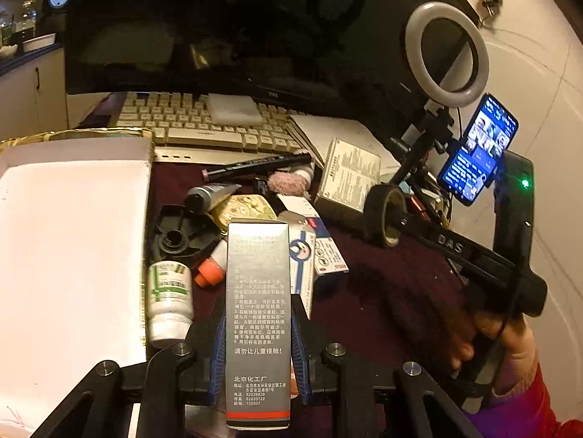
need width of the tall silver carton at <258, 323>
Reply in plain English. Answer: roughly 2.6 centimeters
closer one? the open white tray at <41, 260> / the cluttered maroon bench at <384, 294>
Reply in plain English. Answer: That's the open white tray.
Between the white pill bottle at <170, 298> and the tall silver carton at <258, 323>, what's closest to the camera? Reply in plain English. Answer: The nearer one is the tall silver carton.
